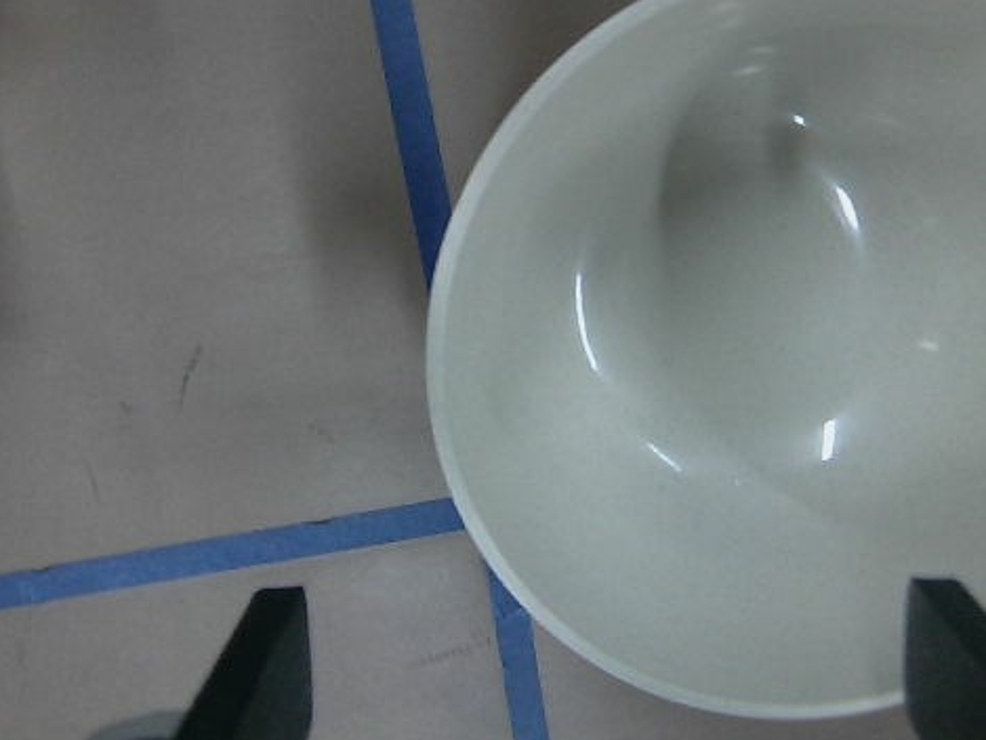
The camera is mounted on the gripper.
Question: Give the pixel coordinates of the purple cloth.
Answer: not visible

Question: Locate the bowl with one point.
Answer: [806, 335]

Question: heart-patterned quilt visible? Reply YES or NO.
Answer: NO

